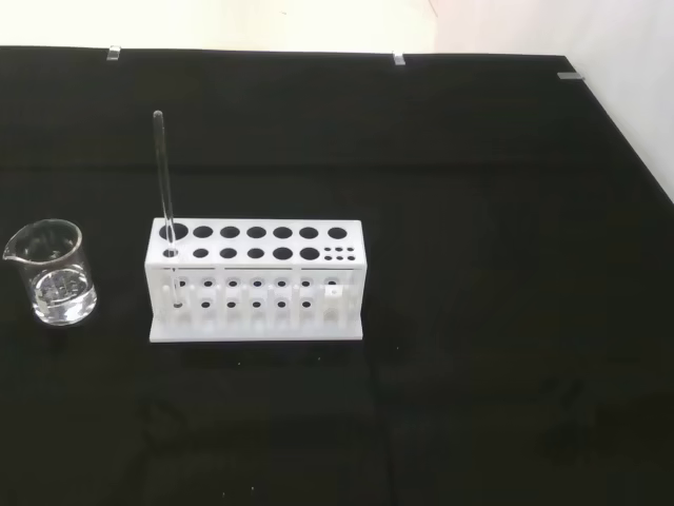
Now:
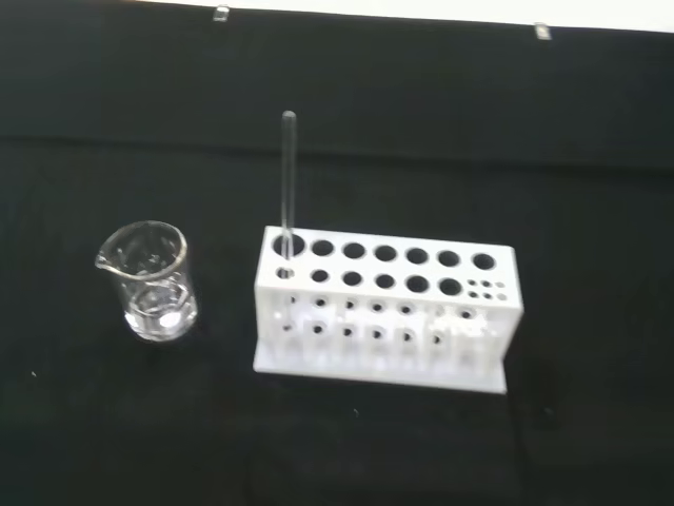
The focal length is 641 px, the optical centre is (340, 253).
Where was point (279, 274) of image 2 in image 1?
[165, 254]
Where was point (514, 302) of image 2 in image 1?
[360, 260]
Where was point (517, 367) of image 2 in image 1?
[374, 319]
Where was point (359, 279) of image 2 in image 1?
[234, 253]
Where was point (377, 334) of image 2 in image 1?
[257, 304]
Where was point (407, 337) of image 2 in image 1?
[282, 304]
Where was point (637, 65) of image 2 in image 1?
[475, 83]
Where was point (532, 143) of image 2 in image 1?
[388, 148]
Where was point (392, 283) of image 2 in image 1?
[261, 254]
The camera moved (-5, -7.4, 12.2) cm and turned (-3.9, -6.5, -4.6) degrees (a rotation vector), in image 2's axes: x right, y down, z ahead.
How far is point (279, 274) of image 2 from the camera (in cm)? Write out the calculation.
Same point in image 1: (165, 254)
Lens distortion: small
With the camera's turn undone = (165, 254) rotated by (3.9, 6.5, 4.6) degrees = (243, 200)
Parallax in y = 200 - 274 = -74 px
Pixels from centre = 200 - 253 = -53 px
Depth = (focal length * move down - pixels from centre * move ahead) / parallax = (641 * (-7.4) - (-53) * 12.2) / (-74) = (-4743.4 - (-646.6)) / (-74) = -4096.8 / (-74) = 55.4 cm
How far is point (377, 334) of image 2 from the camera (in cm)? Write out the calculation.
Same point in image 1: (257, 304)
Lens distortion: small
With the camera's turn undone = (257, 304) rotated by (3.9, 6.5, 4.6) degrees = (328, 256)
Parallax in y = 256 - 334 = -78 px
Pixels from centre = 256 - 253 = 3 px
Depth = (focal length * move down - pixels from centre * move ahead) / parallax = (641 * (-7.4) - 3 * 12.2) / (-78) = (-4743.4 - 36.6) / (-78) = -4780 / (-78) = 61.3 cm
